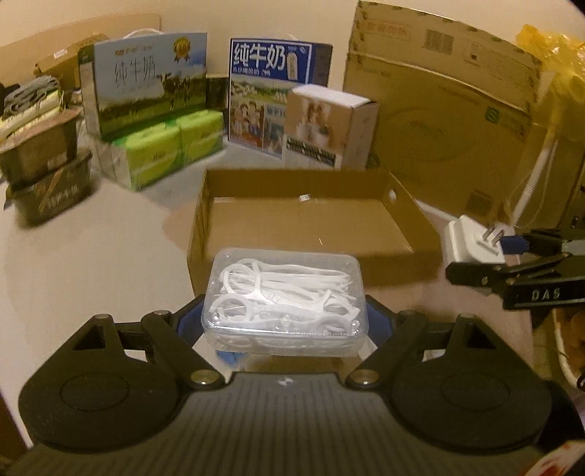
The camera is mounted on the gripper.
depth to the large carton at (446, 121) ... 42 cm
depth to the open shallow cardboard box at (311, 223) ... 44 cm
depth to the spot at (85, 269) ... 31 cm
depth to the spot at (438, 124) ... 44 cm
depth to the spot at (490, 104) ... 35 cm
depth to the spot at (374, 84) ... 47 cm
